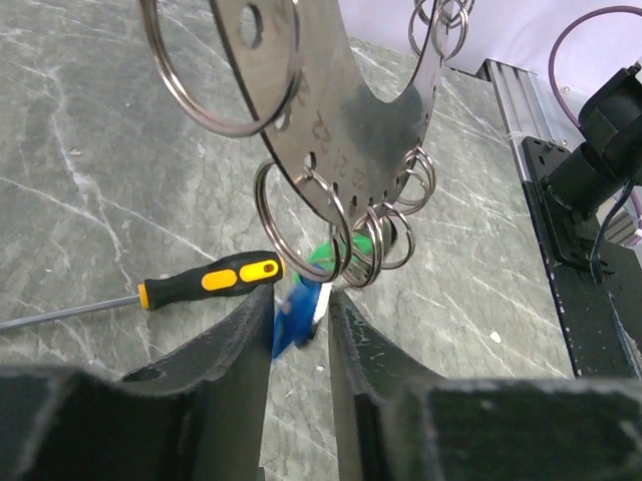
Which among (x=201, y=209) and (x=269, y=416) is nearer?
(x=269, y=416)

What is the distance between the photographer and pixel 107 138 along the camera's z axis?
37.6cm

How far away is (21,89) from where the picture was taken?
1.250 ft

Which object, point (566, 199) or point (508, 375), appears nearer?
point (508, 375)

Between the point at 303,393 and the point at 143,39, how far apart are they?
0.41 meters

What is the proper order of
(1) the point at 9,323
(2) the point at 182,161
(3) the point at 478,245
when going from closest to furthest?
(1) the point at 9,323 → (2) the point at 182,161 → (3) the point at 478,245

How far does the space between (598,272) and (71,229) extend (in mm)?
480

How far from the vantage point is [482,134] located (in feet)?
1.80

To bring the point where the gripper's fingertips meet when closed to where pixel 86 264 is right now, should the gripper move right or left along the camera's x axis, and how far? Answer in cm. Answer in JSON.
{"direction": "left", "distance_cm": 15.9}

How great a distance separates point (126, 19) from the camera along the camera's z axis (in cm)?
48.3

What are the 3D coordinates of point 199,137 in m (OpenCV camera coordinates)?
(-0.114, -0.097, 0.407)

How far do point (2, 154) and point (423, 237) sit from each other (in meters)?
0.36

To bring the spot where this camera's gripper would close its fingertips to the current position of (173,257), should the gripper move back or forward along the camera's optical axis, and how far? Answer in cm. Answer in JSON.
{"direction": "forward", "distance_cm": 17.7}

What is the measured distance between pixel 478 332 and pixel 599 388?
356 mm

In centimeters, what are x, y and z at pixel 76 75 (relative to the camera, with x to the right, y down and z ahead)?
(-23.4, -15.8, 41.1)

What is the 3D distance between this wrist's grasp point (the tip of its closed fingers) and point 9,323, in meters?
0.22

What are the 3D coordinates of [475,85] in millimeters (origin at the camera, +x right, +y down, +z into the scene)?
(224, -223, 624)

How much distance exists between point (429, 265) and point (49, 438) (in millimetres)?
381

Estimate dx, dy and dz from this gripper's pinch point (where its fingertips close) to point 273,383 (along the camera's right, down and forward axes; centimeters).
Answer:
(-2.5, 7.8, 14.2)

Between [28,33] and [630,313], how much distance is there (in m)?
0.66

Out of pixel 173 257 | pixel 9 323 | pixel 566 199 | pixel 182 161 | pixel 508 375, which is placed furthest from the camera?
pixel 566 199

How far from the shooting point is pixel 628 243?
49.5 centimetres

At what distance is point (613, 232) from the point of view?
19.51 inches

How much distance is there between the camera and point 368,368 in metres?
0.08

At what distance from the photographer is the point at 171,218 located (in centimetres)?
34.5

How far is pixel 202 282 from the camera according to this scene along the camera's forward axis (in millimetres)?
296

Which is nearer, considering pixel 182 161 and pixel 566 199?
pixel 182 161
